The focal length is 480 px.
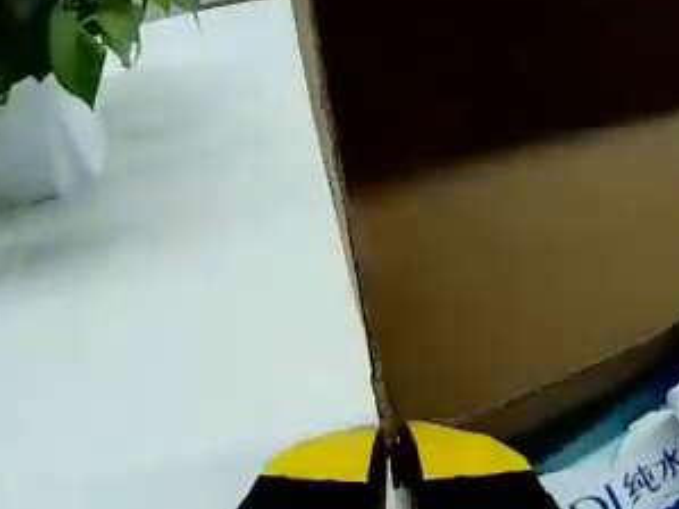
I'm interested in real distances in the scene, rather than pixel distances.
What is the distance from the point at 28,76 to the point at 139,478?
311 millimetres

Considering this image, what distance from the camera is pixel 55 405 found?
25.8 centimetres

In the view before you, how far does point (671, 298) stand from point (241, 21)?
2.597 feet

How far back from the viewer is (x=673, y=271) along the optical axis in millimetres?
166

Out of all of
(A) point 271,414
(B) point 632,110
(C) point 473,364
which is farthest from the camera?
(A) point 271,414

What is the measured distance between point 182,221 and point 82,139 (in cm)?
15.4

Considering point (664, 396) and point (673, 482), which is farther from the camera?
point (664, 396)

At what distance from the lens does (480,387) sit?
15.4 centimetres

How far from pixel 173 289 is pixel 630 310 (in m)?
0.28

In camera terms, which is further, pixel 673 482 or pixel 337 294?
pixel 337 294

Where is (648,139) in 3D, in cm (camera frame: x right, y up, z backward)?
(13.6, 4.9, -17.7)

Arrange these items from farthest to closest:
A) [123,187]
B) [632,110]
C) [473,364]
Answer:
[123,187] > [632,110] > [473,364]

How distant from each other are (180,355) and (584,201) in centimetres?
24.0

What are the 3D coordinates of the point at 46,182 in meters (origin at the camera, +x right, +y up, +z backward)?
(-0.286, 0.062, -0.400)

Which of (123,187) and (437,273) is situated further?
(123,187)

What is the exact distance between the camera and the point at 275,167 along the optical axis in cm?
41.8

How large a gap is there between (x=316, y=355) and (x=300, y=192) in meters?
0.16

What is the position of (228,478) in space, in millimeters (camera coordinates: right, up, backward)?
(-60, -116, -225)

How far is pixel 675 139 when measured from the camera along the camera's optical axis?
0.583 ft

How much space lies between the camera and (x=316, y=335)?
0.29 meters

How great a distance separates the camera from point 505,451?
0.09 meters

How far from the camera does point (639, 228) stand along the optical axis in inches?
6.58

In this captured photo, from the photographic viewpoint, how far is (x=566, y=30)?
15.4 cm
